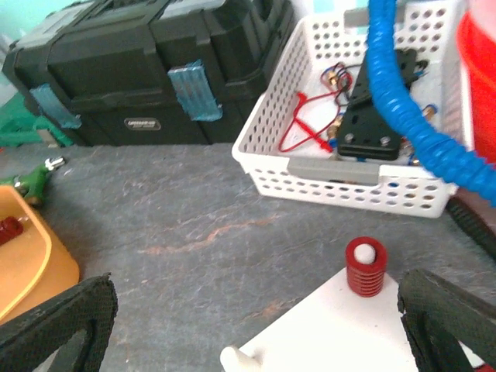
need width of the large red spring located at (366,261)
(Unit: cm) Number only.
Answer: 2.7
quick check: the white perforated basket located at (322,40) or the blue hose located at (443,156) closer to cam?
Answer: blue hose
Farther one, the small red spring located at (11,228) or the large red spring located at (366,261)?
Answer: small red spring
